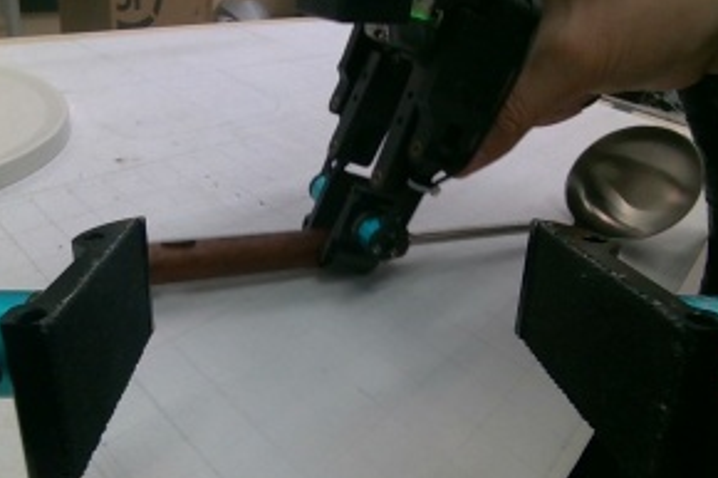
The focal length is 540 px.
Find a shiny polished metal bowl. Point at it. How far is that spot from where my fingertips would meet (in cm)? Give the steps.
Where the fingertips would meet: at (330, 263), depth: about 11.4 cm
Shiny polished metal bowl: at (632, 182), depth: about 30.8 cm
Forward = object depth - fingertip depth = 30.8 - 11.4 = 19.4 cm
Right of the fingertips: about 19.1 cm
Down from the fingertips: about -3.4 cm
Distance = sqrt(forward^2 + right^2 + down^2) = sqrt(19.4^2 + 19.1^2 + (-3.4)^2) = 27.4 cm
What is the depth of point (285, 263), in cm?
23.7
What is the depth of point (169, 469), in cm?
15.7
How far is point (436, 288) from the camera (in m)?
0.248
